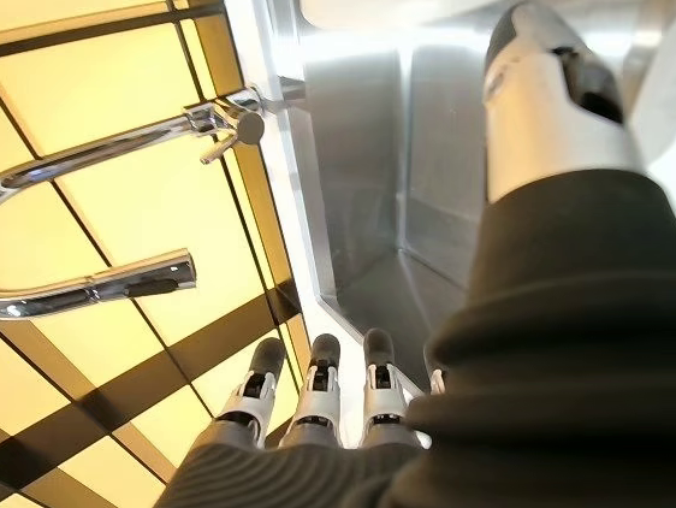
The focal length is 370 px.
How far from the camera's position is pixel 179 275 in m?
0.311

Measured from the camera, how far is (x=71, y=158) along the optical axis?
15.13 inches

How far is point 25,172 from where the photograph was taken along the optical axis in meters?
0.370

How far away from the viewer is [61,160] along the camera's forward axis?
0.382 m

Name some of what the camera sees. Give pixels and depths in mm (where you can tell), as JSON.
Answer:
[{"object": "stainless steel sink", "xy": [378, 153]}, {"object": "chrome gooseneck faucet", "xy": [87, 155], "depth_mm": 388}, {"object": "yellow panelled wall", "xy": [90, 93]}]

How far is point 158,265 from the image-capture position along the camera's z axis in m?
0.306
